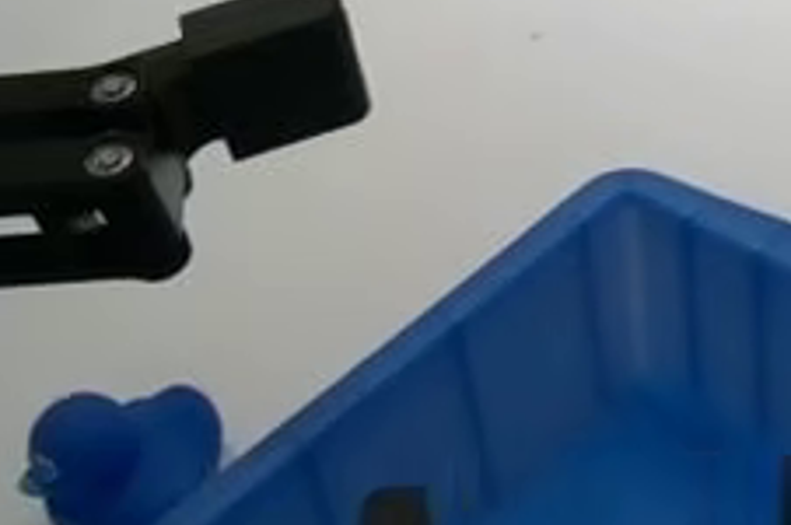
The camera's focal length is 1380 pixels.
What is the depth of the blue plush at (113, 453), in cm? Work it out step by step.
True size ~ 4.9 cm
Edges: (46, 507), (197, 388)
Size in pixels = sqrt((197 - 46)**2 + (507 - 388)**2) = 192 px
Depth = focal length * true size / size in pixels = 1380 * 4.9 / 192 = 35.2 cm
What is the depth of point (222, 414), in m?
0.41
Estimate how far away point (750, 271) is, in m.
0.34
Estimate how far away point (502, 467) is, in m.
0.36
